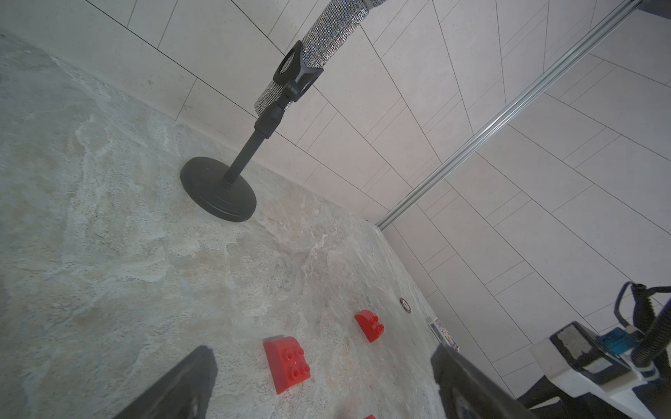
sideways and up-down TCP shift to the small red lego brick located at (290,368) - Left: 3.5 centimeters, down: 13.0 centimeters.
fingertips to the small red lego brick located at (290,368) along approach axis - 7.5 centimeters.
